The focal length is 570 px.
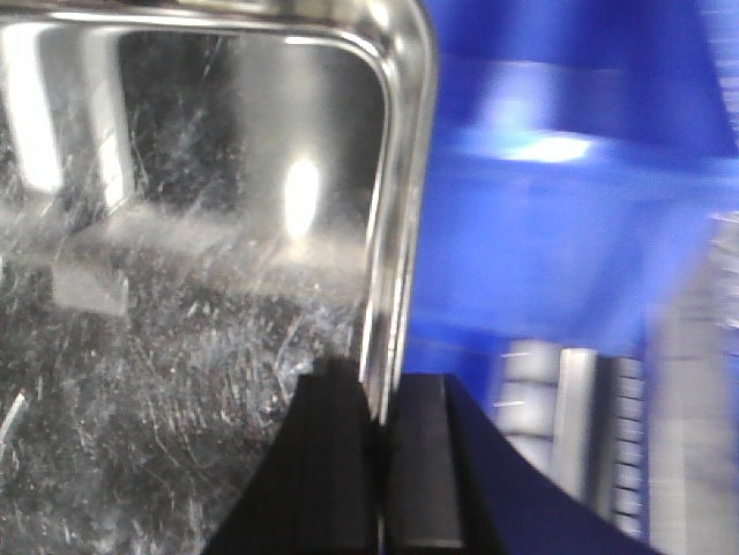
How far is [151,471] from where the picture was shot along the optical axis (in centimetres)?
17.4

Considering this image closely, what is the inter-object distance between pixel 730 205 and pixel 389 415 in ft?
0.700

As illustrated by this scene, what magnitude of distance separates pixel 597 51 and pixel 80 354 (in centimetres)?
53.2

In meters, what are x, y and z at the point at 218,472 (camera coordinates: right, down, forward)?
(-0.045, 0.064, 0.171)

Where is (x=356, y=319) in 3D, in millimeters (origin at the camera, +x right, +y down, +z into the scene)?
(-4, 18, 169)

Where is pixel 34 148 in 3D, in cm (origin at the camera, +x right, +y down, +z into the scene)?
(-11.5, -3.8, 19.6)

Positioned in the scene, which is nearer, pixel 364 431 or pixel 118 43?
pixel 364 431

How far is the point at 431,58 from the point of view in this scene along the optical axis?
15.5 centimetres

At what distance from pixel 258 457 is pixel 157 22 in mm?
137

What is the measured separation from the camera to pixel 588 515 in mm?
75

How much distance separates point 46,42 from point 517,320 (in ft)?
0.997

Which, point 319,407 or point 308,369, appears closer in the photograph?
point 319,407

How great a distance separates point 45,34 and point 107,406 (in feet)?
0.406

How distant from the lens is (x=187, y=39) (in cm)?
18.0

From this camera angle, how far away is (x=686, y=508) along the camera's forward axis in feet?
1.026

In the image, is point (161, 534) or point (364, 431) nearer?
point (364, 431)

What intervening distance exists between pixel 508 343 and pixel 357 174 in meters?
0.263

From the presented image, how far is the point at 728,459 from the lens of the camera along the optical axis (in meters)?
0.328

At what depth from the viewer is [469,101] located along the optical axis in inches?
22.85

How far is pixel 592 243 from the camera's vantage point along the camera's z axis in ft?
0.993

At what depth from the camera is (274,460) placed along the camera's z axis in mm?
91
